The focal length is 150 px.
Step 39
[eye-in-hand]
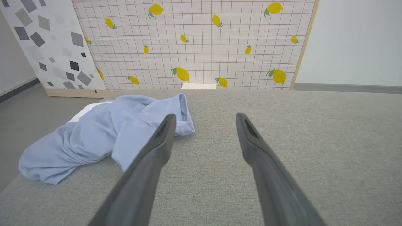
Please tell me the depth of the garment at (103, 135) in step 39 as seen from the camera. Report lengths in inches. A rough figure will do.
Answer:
Around 9 inches
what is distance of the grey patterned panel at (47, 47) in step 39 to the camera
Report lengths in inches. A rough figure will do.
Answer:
Around 37 inches
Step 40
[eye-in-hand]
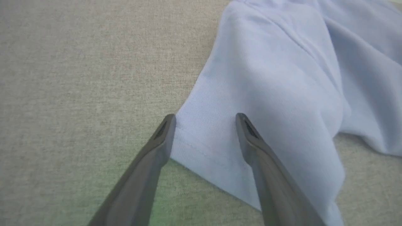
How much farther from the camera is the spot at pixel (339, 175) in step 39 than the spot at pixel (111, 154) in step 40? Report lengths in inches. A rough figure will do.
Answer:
5 inches
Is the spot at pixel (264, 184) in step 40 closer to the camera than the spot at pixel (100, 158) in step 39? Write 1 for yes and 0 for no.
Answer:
1
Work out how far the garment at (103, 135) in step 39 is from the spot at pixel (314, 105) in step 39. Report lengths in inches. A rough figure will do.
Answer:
Around 18 inches
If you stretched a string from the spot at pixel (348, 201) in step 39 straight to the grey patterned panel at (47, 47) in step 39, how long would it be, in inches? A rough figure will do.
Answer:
Around 58 inches
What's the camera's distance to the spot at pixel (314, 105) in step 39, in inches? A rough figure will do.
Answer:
Around 14 inches
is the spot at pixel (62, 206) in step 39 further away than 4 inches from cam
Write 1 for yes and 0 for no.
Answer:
1
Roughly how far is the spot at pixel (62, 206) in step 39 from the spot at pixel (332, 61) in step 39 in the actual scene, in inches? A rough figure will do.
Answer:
Around 55 inches
